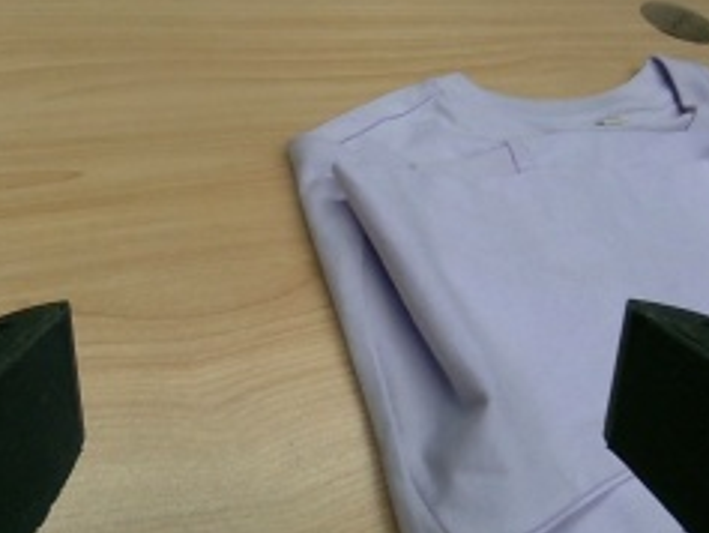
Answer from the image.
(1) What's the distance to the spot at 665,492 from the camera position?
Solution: 0.085 m
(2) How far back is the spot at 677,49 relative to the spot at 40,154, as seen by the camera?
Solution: 0.178 m
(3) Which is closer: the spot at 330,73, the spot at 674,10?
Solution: the spot at 330,73
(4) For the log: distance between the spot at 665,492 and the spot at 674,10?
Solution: 0.441 m
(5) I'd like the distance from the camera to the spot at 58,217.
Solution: 0.214 m
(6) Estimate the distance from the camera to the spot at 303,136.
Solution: 0.260 m
